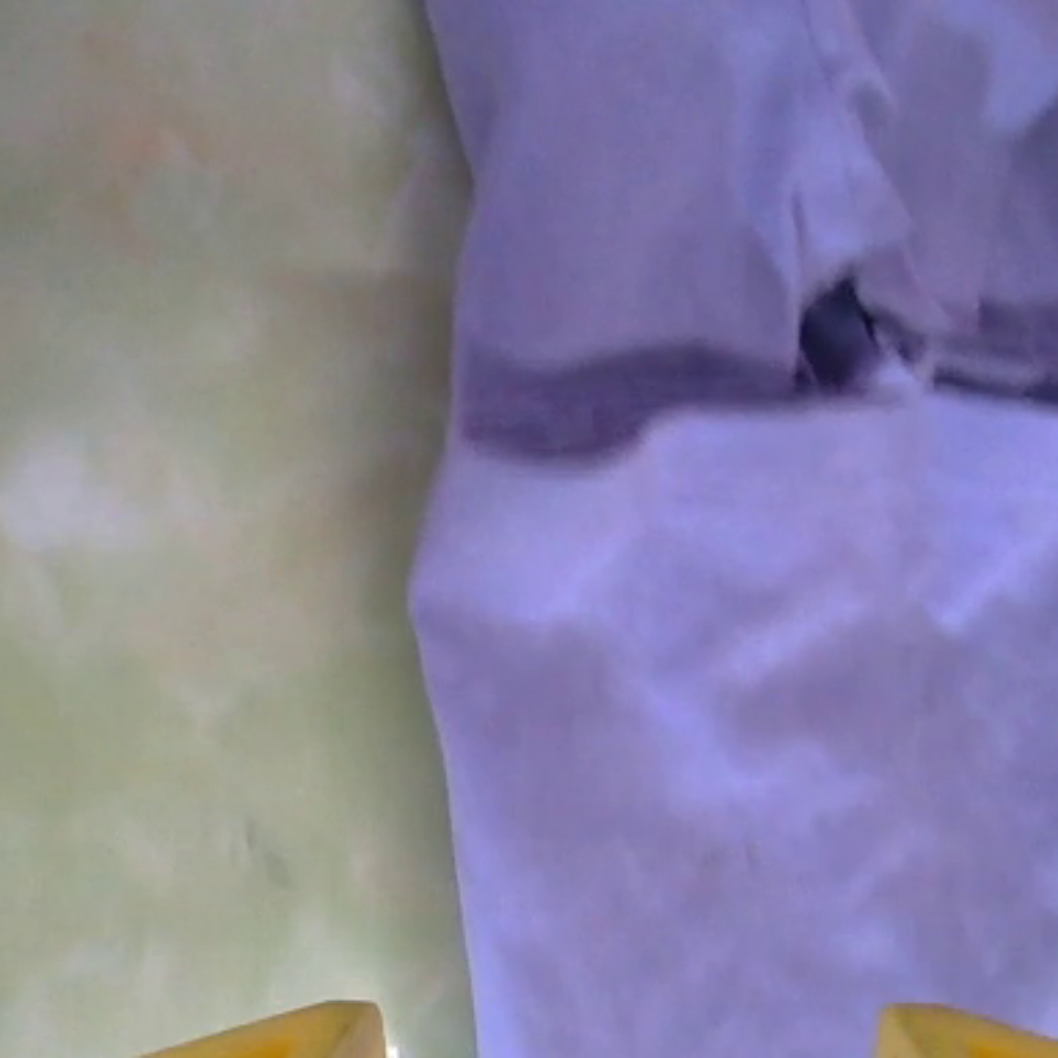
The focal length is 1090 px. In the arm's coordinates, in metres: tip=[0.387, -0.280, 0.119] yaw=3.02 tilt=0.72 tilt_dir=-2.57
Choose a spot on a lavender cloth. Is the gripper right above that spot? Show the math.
Lavender cloth: at (814, 679)
Spot straight below the gripper: (285, 785)
Gap right in the picture ≈ 0.106 m
Gap up in the picture ≈ 0.014 m
Picture right, in the arm's axes = (cos(yaw), sin(yaw)) = (cos(3.02), sin(3.02)) = (-0.993, 0.121)
Picture up, in the arm's axes = (-sin(yaw), cos(yaw)) = (-0.121, -0.993)
Move = gap right × picture right + gap up × picture up = 0.106 × (-0.993, 0.121) + 0.014 × (-0.121, -0.993) = (-0.107, -0.001) m
Goal = tip + move = (0.387, -0.280) + (-0.107, -0.001) = (0.280, -0.281) m
Length of the move = √((-0.107)² + (-0.001)²) = 0.107 m
Lined up (within 0.02 m)? 0.107 ≥ 0.02, so no
